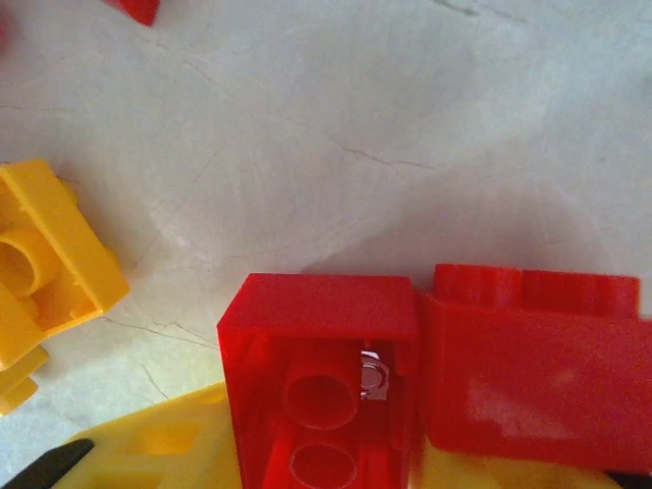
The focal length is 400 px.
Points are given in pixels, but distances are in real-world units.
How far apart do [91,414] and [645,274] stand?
136 millimetres

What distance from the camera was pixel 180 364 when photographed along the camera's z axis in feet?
0.324

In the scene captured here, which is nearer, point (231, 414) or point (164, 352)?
point (231, 414)

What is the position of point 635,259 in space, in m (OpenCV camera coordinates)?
(0.059, 0.003, 0.075)

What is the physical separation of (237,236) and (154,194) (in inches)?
0.76

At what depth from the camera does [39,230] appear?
0.247ft

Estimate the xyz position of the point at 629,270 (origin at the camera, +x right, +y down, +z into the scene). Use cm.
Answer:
(5.9, 0.5, 7.6)

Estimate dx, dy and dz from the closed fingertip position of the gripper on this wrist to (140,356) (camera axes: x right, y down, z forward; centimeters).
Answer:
(-4.7, -0.8, 0.6)

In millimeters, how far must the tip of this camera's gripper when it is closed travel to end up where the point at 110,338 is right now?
55

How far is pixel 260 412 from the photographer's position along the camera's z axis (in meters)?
0.075

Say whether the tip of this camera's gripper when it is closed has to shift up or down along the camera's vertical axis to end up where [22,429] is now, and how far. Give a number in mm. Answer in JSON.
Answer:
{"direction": "down", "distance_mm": 18}

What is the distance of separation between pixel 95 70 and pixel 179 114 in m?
0.018

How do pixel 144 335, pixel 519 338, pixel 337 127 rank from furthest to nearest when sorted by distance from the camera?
pixel 144 335
pixel 337 127
pixel 519 338

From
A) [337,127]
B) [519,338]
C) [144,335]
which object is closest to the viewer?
[519,338]

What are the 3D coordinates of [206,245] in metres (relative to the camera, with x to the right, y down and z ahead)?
(-0.024, 0.000, 0.085)

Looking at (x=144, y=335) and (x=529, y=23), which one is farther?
(x=144, y=335)

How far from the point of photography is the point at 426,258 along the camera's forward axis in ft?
0.263

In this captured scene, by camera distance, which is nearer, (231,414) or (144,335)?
(231,414)

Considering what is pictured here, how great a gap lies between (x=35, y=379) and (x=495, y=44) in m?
0.133

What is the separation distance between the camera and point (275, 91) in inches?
2.82

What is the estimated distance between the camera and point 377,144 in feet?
0.240

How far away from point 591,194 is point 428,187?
0.029m

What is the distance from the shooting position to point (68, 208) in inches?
3.10

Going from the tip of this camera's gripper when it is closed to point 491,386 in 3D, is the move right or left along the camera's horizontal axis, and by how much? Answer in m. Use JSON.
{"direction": "right", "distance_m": 0.021}

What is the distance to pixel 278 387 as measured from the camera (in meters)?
0.080

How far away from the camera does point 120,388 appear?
10.4cm

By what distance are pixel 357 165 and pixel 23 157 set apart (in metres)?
0.069
